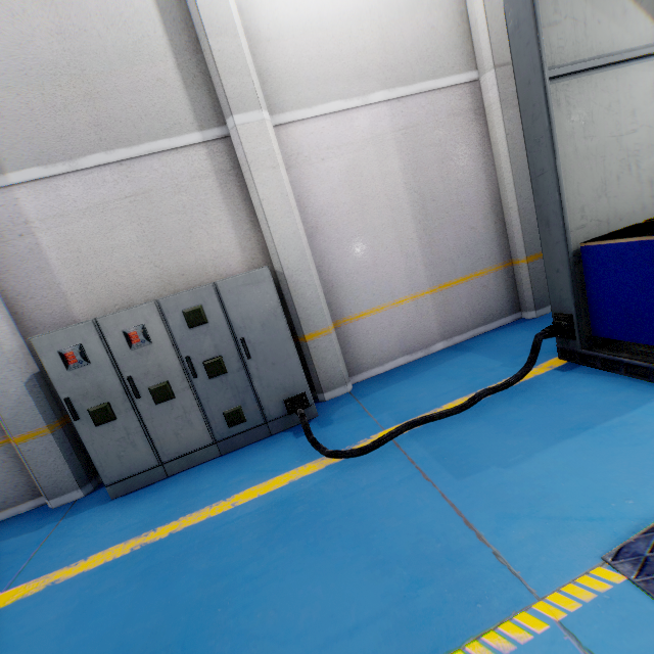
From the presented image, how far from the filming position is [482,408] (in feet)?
12.0

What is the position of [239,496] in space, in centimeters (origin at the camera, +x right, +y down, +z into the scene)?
(-92, 178, 343)

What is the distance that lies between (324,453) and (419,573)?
1.66m

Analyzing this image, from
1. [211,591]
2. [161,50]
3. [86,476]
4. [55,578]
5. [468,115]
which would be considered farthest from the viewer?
[468,115]

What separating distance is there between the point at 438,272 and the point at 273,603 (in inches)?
190

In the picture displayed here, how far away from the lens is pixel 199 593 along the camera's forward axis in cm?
246

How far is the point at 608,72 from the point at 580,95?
16.7 inches

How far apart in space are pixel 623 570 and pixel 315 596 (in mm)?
1806

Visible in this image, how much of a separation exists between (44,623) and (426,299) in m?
5.61

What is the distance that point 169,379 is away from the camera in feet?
13.3

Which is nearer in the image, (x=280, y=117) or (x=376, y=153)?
(x=280, y=117)

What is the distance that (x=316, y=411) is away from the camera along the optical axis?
4.61 meters

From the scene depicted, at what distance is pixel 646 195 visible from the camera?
3789 mm

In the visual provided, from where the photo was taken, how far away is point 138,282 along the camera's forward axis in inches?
174

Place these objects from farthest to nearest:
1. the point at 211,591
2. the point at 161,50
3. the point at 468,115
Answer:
1. the point at 468,115
2. the point at 161,50
3. the point at 211,591

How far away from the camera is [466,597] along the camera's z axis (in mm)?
1905

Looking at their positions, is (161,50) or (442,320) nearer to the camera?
(161,50)

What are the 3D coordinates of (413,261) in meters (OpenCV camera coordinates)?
(1.40, -1.07, 5.32)

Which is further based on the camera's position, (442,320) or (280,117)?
(442,320)

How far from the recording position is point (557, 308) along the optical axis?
395 cm

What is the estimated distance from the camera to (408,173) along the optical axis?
5094 mm

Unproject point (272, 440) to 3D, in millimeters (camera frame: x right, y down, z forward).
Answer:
(-728, 1516, 4352)

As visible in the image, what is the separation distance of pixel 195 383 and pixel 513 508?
11.7 ft
